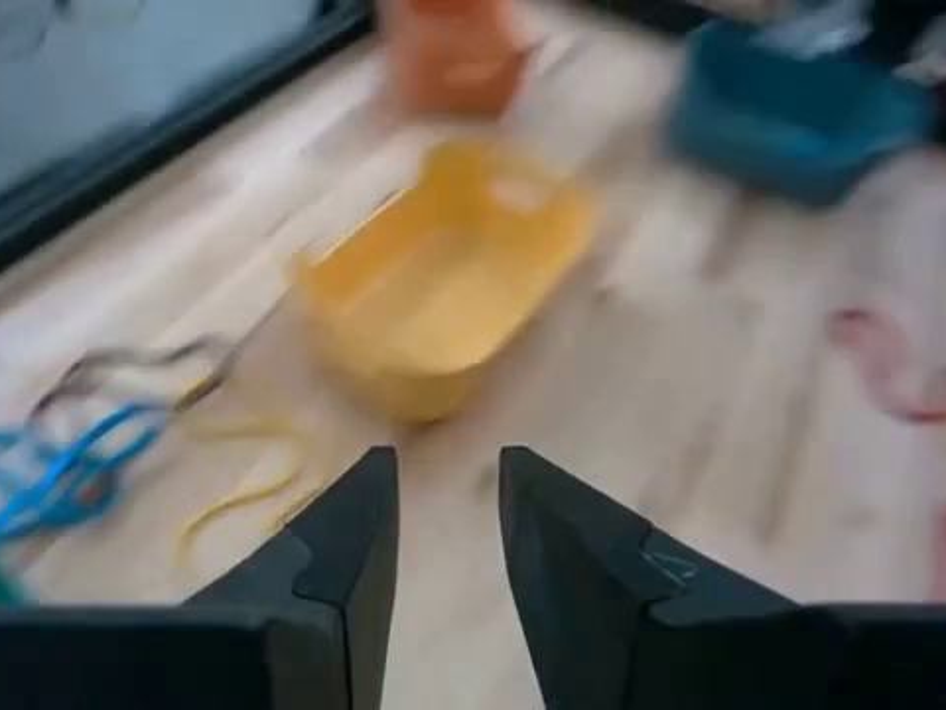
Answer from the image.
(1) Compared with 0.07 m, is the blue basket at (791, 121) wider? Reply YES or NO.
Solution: YES.
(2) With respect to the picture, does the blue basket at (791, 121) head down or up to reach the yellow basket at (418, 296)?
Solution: Down.
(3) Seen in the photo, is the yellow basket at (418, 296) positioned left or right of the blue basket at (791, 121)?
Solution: Left.
